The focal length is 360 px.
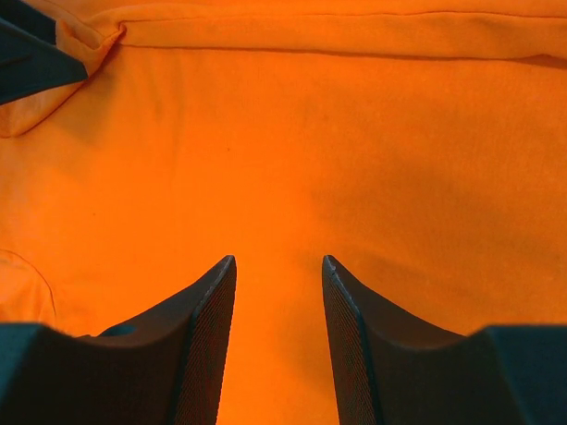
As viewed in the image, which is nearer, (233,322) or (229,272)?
(229,272)

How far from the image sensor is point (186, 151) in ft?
0.843

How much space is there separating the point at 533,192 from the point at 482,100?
0.158 feet

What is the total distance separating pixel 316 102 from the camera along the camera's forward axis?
0.685 feet

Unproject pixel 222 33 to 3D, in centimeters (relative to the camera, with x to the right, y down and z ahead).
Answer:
(-3.9, -11.5, 23.3)

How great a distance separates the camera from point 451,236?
17.7cm

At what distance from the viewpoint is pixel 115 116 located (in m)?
0.292

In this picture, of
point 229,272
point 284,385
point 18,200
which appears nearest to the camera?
point 229,272

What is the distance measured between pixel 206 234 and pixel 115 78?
0.154 metres

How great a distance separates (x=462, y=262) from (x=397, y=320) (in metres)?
0.112

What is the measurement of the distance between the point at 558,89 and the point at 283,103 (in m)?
0.135

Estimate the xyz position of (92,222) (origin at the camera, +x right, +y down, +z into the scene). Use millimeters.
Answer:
(-164, 8, 309)

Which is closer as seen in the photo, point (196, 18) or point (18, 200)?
point (196, 18)

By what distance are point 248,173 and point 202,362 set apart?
0.522 ft

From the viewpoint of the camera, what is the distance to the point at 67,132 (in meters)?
0.323

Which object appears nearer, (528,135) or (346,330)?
(346,330)

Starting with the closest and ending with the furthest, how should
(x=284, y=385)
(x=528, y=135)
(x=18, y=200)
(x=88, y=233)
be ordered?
1. (x=528, y=135)
2. (x=284, y=385)
3. (x=88, y=233)
4. (x=18, y=200)

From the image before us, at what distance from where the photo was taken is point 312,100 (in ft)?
0.690

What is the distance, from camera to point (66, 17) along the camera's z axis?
0.961 feet

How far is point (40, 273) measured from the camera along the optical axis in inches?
13.54

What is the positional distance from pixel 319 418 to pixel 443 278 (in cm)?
11.2

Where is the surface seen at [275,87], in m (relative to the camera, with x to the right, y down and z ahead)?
(-0.005, -0.076, 0.221)

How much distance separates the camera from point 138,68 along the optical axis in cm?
27.8
